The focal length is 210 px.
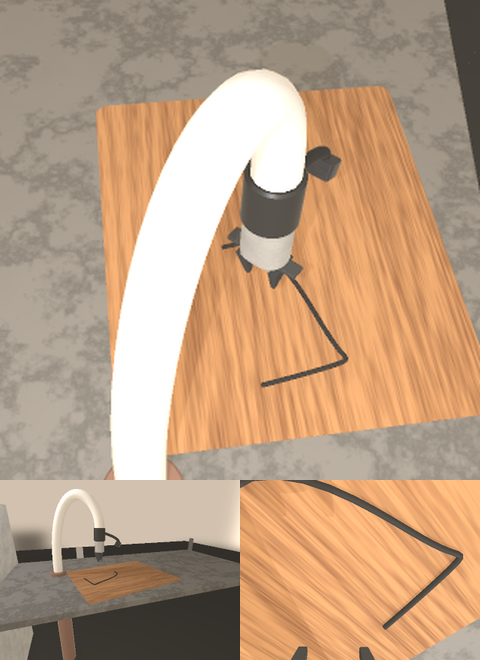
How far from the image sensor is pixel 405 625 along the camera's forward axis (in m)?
0.249

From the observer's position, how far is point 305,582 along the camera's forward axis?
0.207 meters

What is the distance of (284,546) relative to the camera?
0.611 ft

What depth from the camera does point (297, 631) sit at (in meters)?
0.237

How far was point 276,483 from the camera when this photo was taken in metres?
0.160

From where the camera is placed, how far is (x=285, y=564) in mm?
195

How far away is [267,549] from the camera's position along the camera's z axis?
186mm

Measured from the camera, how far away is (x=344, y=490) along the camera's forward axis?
16.9 centimetres

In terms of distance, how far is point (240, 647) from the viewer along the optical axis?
9.45 inches
